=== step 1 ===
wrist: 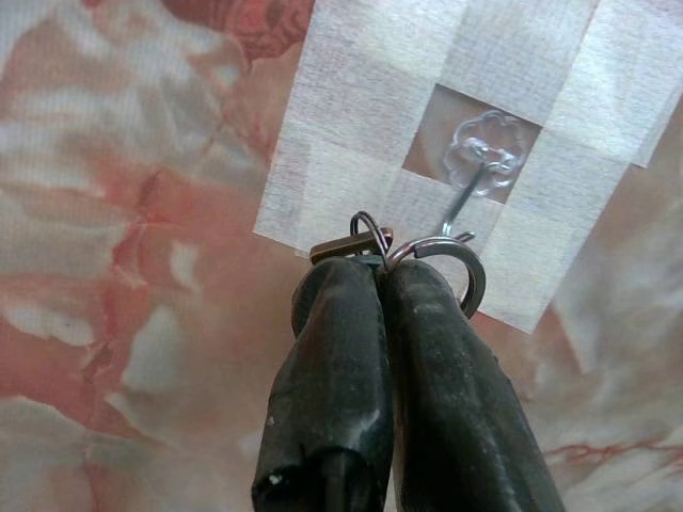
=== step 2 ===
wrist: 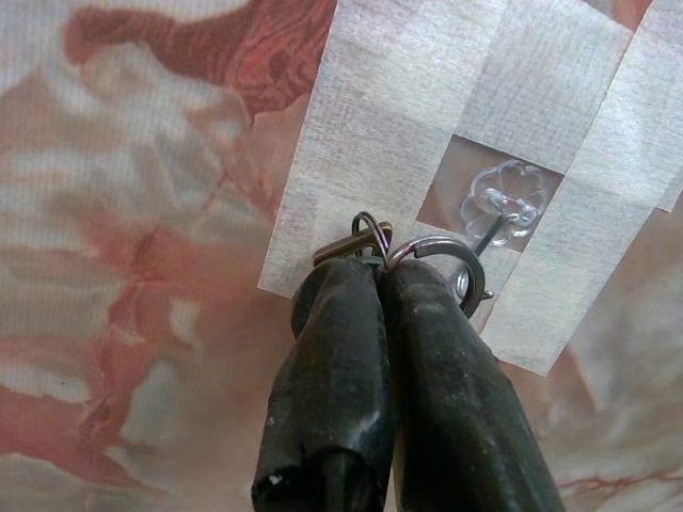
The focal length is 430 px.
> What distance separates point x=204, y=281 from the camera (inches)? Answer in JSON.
{"value_in": 4.9}
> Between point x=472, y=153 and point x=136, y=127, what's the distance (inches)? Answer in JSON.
{"value_in": 3.4}
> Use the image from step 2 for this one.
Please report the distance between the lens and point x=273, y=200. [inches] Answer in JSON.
{"value_in": 4.5}
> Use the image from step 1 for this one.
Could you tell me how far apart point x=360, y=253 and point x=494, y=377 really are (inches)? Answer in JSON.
{"value_in": 2.7}
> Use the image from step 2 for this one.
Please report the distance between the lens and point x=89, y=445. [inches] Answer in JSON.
{"value_in": 5.8}
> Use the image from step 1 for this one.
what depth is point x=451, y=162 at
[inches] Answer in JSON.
{"value_in": 5.0}
